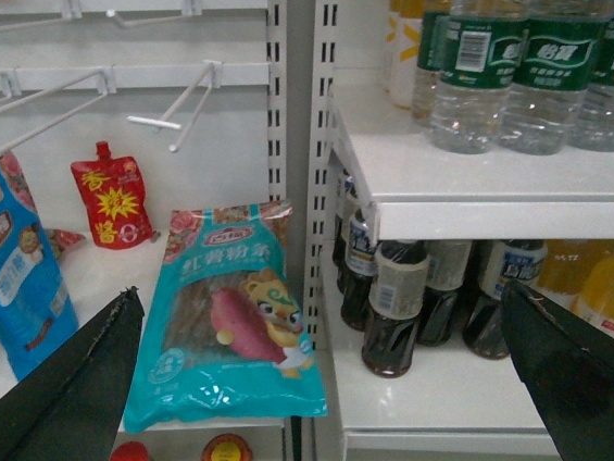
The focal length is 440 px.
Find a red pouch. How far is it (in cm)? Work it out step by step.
Location: (109, 183)
Edges: (85, 203), (143, 185)
Apparent size = √((143 - 85)² + (203 - 185)²) = 61 px
True size ≈ 9.2 cm
Distance from the camera = focal length · true size / apparent size = 440 · 9.2 / 61 = 66.4 cm
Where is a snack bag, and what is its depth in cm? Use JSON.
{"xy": [227, 349], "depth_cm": 46.1}
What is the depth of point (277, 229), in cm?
68.3
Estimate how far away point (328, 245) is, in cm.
78.7
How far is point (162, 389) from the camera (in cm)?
43.4
